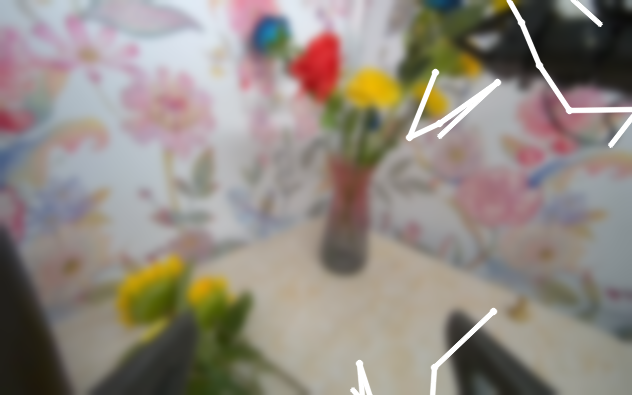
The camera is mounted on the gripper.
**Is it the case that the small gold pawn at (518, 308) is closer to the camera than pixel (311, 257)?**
yes

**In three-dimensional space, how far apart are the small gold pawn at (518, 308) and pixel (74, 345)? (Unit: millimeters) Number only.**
679

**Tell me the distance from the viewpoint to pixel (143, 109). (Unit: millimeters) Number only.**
416

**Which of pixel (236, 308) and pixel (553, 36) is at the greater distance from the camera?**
pixel (236, 308)

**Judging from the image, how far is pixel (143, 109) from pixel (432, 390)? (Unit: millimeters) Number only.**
567

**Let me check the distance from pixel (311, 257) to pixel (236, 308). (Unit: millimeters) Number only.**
222

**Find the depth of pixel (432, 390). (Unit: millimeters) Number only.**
327

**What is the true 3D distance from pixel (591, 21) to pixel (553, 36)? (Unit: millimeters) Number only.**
29

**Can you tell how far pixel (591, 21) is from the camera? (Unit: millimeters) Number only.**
223

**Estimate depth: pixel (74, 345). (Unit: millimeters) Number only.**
360

